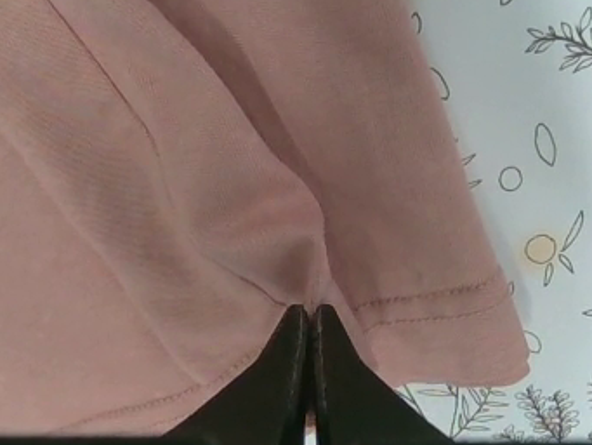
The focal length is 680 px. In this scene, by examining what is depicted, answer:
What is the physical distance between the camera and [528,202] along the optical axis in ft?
0.55

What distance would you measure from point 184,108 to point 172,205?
0.077ft

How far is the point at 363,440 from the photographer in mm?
76

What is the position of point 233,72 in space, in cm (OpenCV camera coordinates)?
(-1.4, -3.3, 14.9)

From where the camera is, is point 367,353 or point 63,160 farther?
point 367,353

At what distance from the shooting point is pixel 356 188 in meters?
0.16

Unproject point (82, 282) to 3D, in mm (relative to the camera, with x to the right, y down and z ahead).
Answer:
(-55, 15, 177)

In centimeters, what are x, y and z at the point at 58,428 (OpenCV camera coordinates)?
(-7.0, 6.1, 20.2)

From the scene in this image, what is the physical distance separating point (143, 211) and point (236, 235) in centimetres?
2.3

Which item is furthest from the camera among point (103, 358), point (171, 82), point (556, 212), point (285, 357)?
point (103, 358)

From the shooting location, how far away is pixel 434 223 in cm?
16.1

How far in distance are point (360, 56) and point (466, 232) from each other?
49 mm

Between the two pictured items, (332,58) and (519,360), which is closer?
(332,58)

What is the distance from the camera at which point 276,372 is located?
0.10 m

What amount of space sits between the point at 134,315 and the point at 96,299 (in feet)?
0.04

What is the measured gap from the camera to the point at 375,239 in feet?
0.54

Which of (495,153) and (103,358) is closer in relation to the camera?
(495,153)

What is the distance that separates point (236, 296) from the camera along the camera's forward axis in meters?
0.17

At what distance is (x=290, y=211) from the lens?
6.16 inches

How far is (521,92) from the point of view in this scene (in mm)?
153

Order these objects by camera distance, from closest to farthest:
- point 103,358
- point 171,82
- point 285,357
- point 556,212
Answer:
point 285,357, point 171,82, point 556,212, point 103,358

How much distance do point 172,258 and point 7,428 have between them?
0.279ft

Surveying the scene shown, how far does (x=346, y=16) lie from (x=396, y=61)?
0.01 metres
